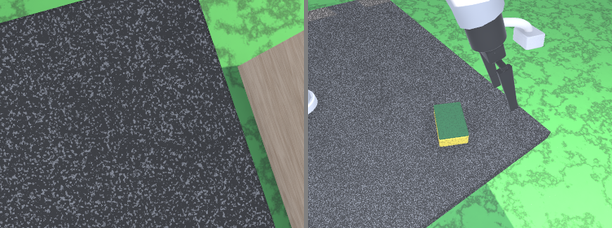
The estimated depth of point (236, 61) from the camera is 1099 millimetres.
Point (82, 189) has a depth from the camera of 214 millimetres.
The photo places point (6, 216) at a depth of 206 millimetres.
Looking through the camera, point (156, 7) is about 229 millimetres away.
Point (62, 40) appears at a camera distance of 219 millimetres.
